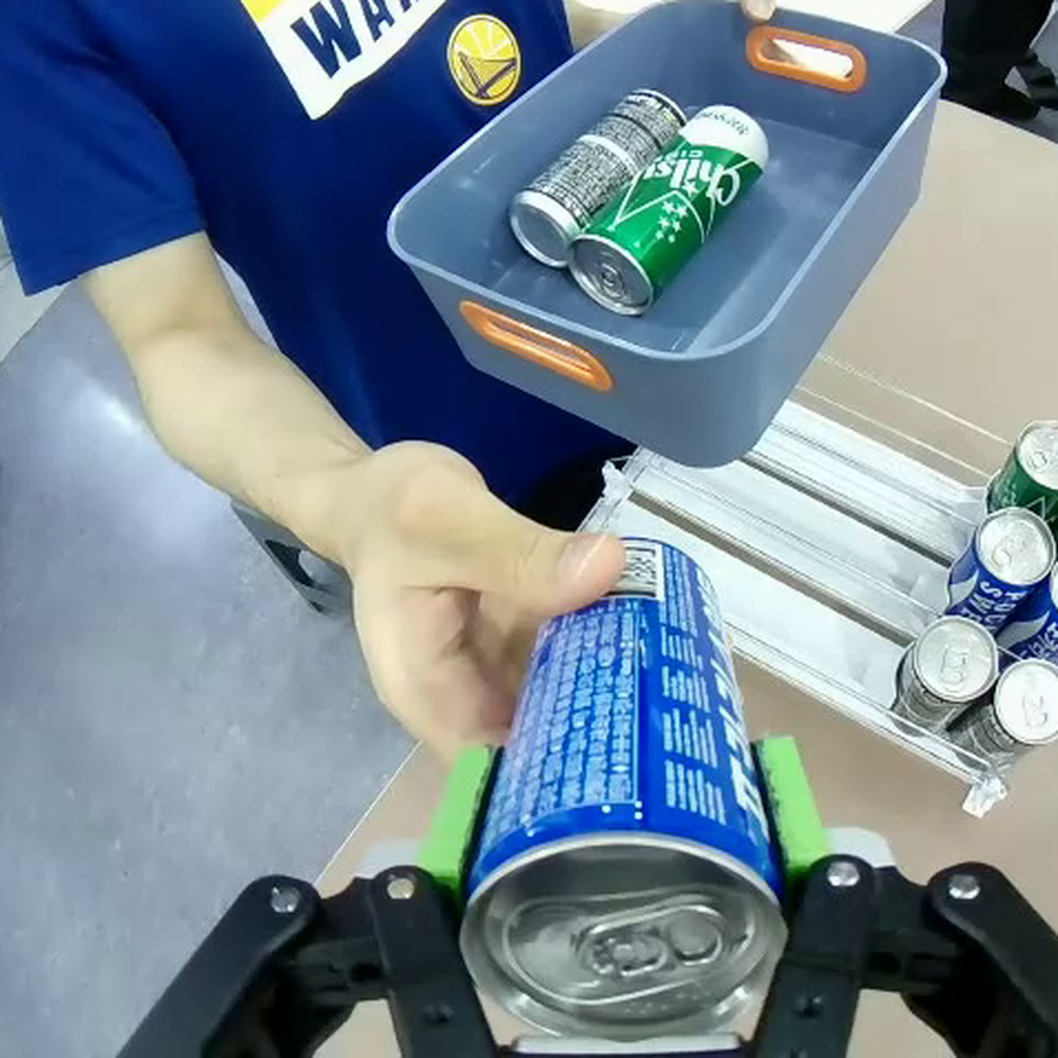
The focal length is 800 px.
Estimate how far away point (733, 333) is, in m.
0.404
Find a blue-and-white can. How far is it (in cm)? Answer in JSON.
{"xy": [614, 704], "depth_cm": 13.2}
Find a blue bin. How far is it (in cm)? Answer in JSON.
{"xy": [848, 209], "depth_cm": 32.4}
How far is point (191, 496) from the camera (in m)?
1.846
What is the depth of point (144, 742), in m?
1.553
